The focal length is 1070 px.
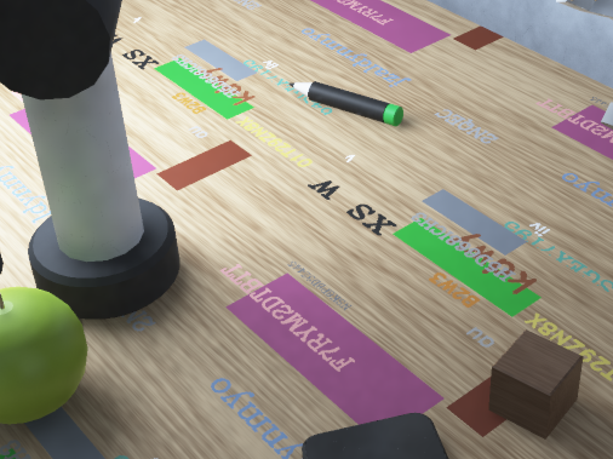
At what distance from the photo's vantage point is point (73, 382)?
0.608 metres

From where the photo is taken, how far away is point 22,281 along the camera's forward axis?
72.6 cm

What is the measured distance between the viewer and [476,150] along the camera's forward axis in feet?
2.690

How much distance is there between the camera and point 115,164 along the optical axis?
0.651 metres

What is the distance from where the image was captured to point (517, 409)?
1.952 feet

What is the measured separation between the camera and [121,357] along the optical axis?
0.664m

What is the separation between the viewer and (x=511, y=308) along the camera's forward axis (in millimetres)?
679

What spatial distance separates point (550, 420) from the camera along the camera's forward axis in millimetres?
587

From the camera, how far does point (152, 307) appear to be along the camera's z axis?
69.9 cm
